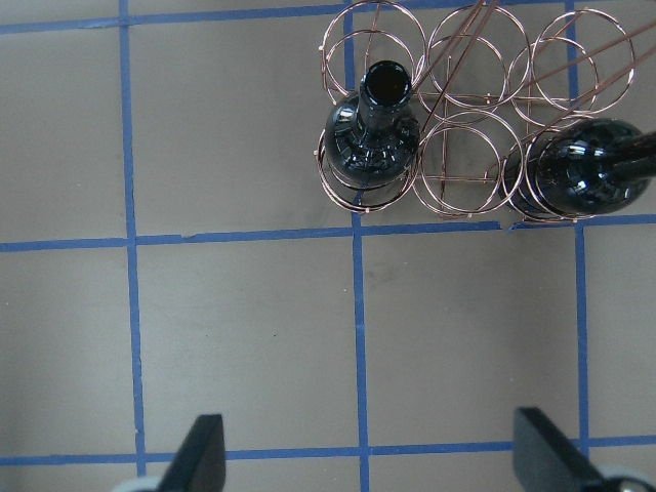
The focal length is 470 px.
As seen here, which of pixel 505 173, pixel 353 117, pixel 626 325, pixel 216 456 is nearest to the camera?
pixel 216 456

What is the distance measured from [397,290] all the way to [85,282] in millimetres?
340

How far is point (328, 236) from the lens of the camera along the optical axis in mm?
511

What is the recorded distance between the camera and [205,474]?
4.83 inches

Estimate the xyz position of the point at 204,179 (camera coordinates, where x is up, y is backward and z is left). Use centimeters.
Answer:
(6.8, -51.2, 14.0)

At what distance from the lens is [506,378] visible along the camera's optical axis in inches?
20.05

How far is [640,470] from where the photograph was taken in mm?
508

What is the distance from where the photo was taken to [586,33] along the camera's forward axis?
0.503 m

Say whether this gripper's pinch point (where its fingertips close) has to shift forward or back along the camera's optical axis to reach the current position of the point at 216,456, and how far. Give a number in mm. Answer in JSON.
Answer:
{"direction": "back", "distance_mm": 25}

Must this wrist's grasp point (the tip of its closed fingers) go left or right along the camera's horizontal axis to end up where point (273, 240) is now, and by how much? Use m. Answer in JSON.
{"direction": "left", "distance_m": 0.077}

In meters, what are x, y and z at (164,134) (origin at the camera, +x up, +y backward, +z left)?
(0.117, -0.512, 0.184)

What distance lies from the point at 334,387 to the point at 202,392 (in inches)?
5.69

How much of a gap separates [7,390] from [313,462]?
13.69 inches

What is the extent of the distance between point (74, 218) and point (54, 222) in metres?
0.022

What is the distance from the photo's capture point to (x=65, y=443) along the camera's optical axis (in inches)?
20.53

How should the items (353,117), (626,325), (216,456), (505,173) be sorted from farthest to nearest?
(626,325) > (505,173) > (353,117) > (216,456)

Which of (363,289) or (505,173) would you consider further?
(363,289)

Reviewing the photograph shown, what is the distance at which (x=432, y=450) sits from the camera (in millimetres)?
512

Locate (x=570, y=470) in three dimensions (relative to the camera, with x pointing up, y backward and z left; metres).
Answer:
(-0.054, -0.111, -0.055)

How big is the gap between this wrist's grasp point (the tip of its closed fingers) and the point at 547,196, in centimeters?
28.7

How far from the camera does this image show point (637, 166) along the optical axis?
0.294m

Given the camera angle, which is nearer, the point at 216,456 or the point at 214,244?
the point at 216,456

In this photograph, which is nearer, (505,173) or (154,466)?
(505,173)

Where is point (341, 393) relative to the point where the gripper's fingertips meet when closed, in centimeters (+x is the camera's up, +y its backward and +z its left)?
(-10.3, -35.4, 0.3)

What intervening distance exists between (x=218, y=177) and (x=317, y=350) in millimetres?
215

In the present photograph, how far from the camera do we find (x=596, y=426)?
50.8 cm

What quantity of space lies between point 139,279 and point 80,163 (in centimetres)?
14.2
